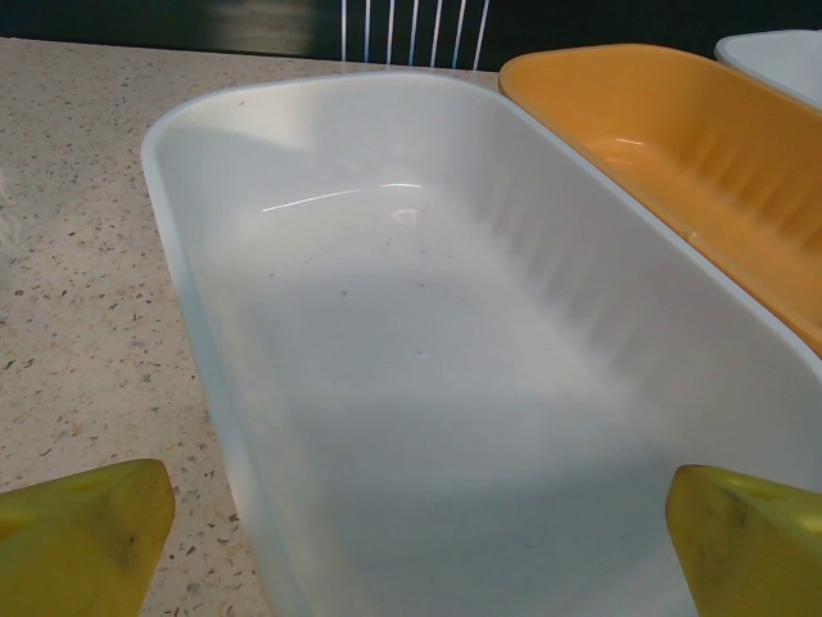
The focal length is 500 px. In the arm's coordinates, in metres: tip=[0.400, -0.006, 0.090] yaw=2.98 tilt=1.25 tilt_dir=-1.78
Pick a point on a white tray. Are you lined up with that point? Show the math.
White tray: pixel (424, 387)
Spot straight below the gripper: (388, 599)
Offset right in the image ~ 0.011 m
Offset up in the image ~ 0.076 m
Image right, in the arm's axes = (cos(yaw), sin(yaw)) = (cos(2.98), sin(2.98)) = (-0.987, 0.161)
Image up, in the arm's axes = (-sin(yaw), cos(yaw)) = (-0.161, -0.987)
Move = offset right * image right + offset up * image up = 0.011 * (-0.987, 0.161) + 0.076 * (-0.161, -0.987) = (-0.023, -0.073) m
Goal = tip + move = (0.400, -0.006) + (-0.023, -0.073) = (0.377, -0.079) m
Distance to move = sqrt((-0.023)**2 + (-0.073)**2) = 0.077 m
Lined up (within 0.02 m)? 0.077 >= 0.02, so no
